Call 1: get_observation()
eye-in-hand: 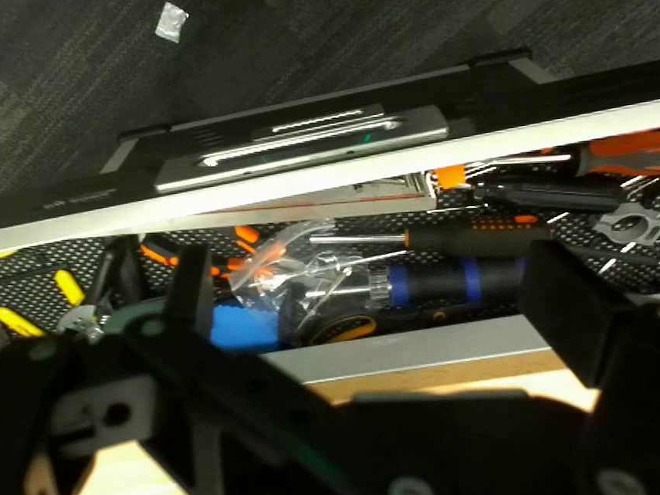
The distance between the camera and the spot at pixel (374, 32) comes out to 1.177 metres.
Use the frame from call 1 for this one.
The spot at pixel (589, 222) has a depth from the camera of 0.510 metres.
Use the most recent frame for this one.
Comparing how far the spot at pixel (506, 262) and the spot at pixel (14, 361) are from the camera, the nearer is the spot at pixel (14, 361).
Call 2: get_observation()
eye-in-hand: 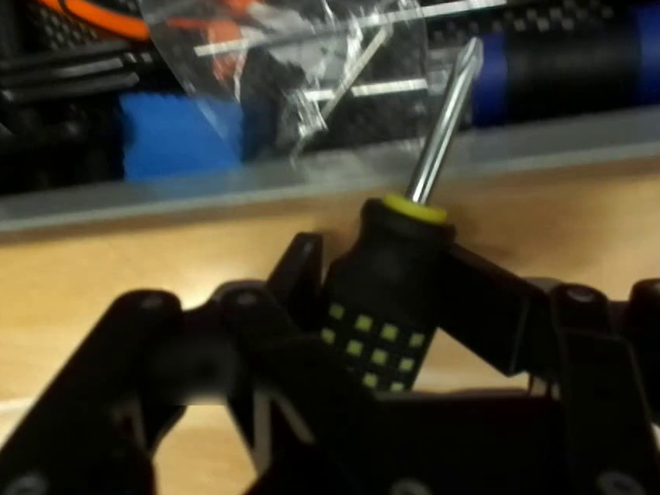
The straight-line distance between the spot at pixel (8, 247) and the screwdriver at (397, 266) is 0.144 metres.
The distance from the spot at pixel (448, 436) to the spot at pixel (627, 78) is 0.210 metres.
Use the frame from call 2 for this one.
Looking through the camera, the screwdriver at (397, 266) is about 0.146 metres away.
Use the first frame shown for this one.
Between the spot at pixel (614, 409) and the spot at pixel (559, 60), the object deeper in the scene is the spot at pixel (559, 60).
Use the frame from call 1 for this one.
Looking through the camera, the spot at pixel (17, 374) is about 0.094 metres away.
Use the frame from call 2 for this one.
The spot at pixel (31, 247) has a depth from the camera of 0.195 metres.
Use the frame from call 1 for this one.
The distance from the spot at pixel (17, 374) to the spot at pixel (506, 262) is 0.454 metres.
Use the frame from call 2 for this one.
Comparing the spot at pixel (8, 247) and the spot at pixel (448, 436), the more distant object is the spot at pixel (8, 247).
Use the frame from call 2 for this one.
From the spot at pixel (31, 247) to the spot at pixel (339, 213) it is 0.111 metres.
